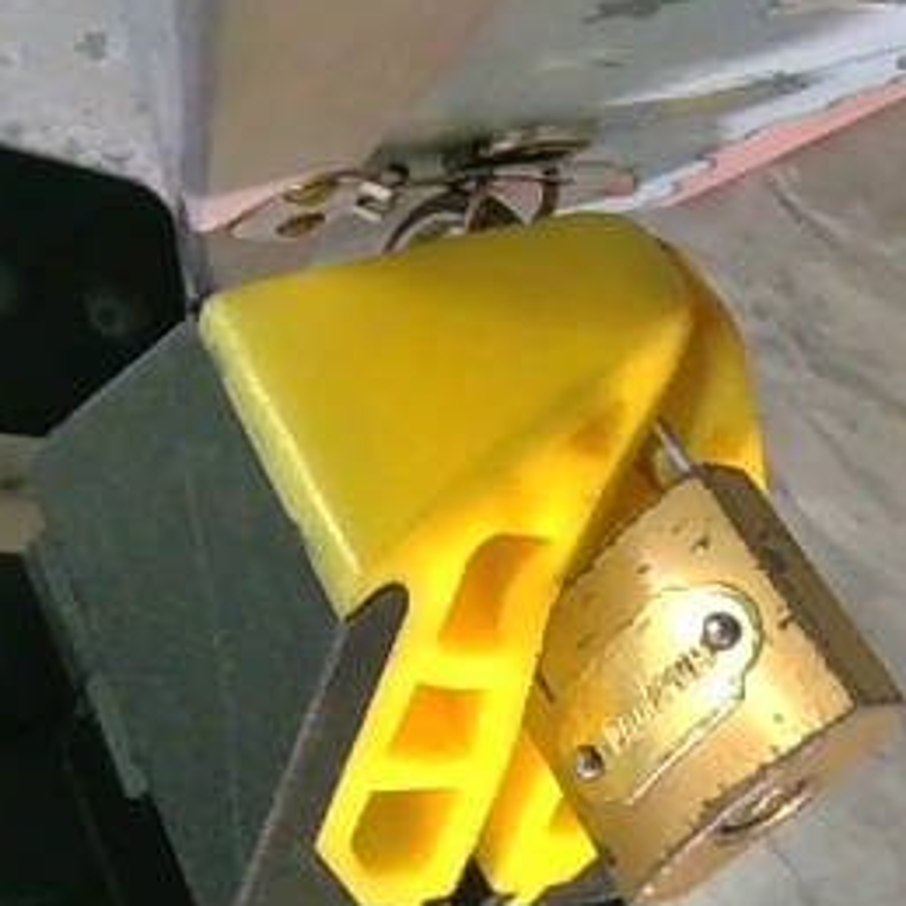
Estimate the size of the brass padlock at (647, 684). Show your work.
Physical span: about 2.9 cm
Edges: (546, 757), (814, 567)
Apparent span = sqrt((814 - 546)^2 + (757 - 567)^2) = 329 px
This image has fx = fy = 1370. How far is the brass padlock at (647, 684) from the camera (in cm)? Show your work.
Depth = focal length * physical span / apparent span = 1370 * 2.9 / 329 = 12.1 cm
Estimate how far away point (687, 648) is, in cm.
11.3
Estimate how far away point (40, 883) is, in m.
0.135
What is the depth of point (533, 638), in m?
0.121
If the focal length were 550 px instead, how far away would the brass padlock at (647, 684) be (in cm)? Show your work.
Depth = focal length * physical span / apparent span = 550 * 2.9 / 329 = 4.8 cm
